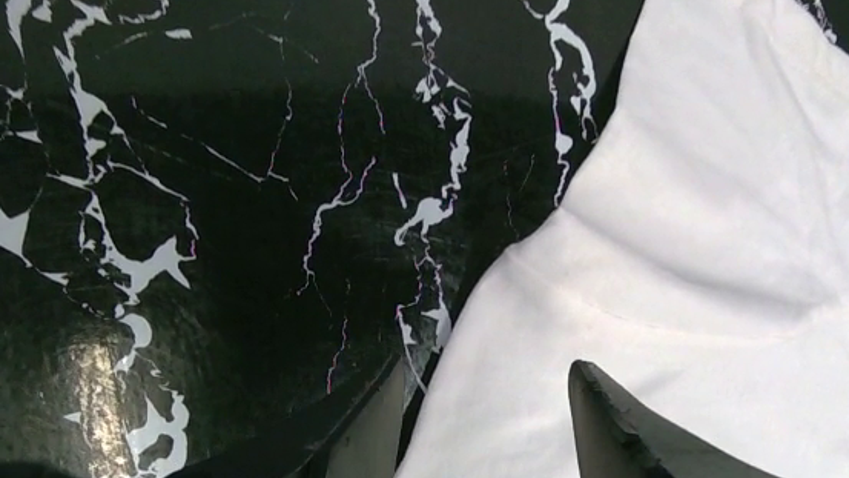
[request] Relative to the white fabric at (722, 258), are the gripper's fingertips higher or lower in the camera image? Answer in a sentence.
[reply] In the camera image, the gripper's fingertips appear lower than the white fabric at (722, 258).
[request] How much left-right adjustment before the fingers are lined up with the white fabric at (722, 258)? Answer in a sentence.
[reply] Measured sideways from the fingers, the position of the white fabric at (722, 258) is 9.7 centimetres right.
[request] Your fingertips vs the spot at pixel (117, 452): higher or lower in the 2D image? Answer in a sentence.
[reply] The fingertips are higher in the 2D image.
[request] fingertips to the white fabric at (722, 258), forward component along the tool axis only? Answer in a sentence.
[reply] For the fingertips to be even with the white fabric at (722, 258), the arm must advance 9.4 centimetres.
